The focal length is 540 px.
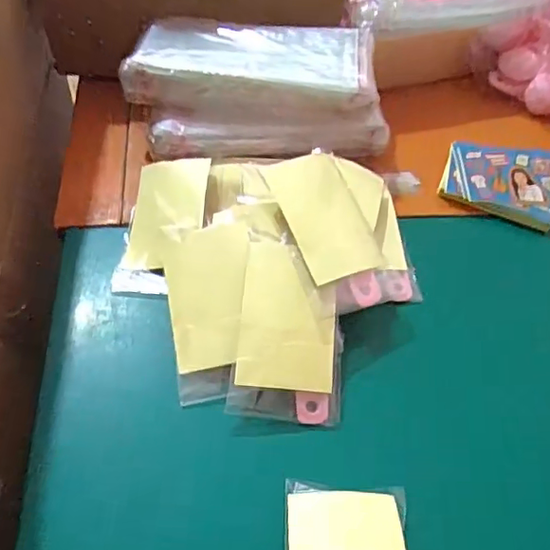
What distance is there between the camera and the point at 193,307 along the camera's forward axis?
349mm

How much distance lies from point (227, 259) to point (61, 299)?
0.120 metres

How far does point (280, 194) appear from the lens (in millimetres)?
359

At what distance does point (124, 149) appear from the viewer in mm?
457

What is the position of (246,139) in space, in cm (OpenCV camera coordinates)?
(-2.2, -10.5, 41.9)

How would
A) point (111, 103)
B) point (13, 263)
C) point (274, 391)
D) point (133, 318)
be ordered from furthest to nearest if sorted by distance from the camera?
point (111, 103)
point (13, 263)
point (133, 318)
point (274, 391)

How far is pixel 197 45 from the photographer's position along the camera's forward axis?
0.428m

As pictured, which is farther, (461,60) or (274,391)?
(461,60)

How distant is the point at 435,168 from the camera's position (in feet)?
1.531

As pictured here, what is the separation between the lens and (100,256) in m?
0.394

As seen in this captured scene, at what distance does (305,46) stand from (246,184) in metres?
0.127

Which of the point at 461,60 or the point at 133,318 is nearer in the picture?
the point at 133,318

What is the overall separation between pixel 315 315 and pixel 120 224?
17.2 centimetres

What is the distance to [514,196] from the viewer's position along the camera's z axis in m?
0.442

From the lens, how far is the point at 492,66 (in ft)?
1.708

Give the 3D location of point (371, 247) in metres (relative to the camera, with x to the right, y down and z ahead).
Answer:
(0.066, -0.019, 0.372)

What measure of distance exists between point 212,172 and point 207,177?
0.017m

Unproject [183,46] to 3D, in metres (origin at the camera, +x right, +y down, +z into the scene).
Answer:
(-0.072, -0.179, 0.424)

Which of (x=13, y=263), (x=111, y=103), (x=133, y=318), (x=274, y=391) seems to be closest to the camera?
(x=274, y=391)

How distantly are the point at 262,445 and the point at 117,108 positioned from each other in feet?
1.041

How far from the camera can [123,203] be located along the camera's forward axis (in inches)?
16.61

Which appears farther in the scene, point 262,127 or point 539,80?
point 539,80

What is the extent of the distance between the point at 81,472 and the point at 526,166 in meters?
0.411
